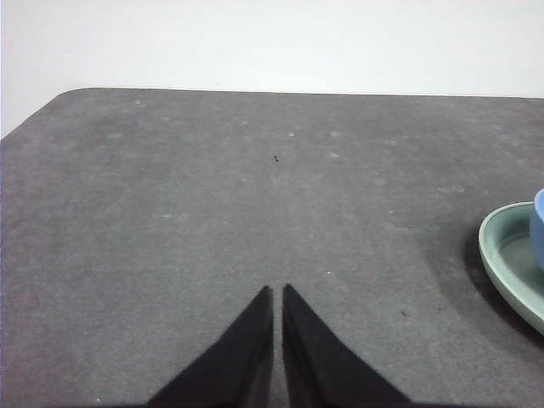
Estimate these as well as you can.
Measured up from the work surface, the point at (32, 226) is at 0.0 inches.
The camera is 8.3 inches above the work surface.
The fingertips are 4.7 inches off the work surface.
